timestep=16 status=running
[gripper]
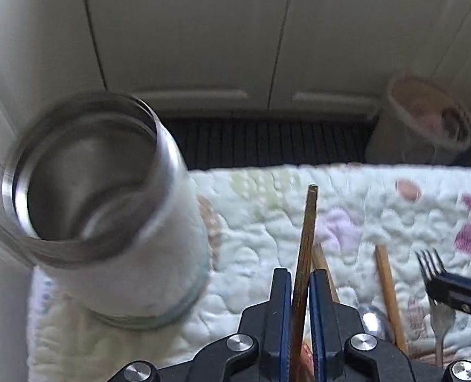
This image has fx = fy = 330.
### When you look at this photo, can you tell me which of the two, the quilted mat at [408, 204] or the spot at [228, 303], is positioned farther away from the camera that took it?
the quilted mat at [408, 204]

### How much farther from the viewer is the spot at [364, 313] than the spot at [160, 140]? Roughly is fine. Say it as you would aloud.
three inches

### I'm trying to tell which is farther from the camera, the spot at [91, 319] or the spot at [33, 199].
the spot at [91, 319]

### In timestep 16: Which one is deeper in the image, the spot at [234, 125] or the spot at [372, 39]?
the spot at [234, 125]

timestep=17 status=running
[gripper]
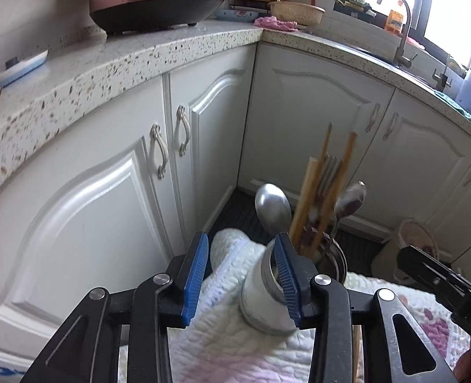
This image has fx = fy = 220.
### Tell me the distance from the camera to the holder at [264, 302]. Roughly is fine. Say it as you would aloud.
eight inches

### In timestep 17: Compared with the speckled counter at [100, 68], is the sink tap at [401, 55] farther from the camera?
yep

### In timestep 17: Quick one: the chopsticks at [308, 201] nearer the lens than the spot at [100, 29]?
yep

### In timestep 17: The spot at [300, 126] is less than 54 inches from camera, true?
yep

